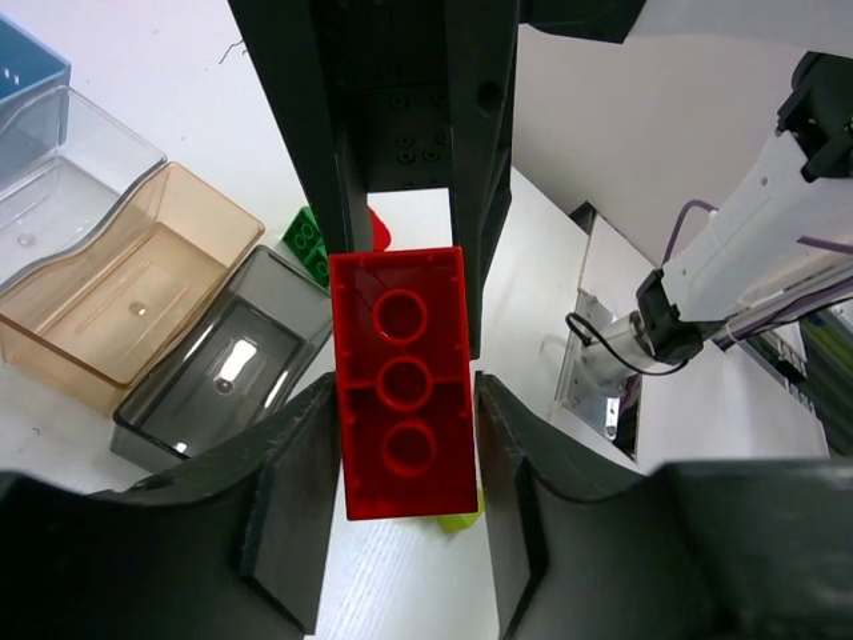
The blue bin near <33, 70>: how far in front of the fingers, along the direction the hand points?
28.1 centimetres or so.
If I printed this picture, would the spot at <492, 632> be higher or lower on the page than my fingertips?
In the picture, the spot at <492, 632> appears lower than the fingertips.
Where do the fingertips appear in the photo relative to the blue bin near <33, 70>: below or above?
The fingertips appear below the blue bin near <33, 70> in the photo.
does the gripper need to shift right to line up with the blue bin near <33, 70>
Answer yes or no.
No.
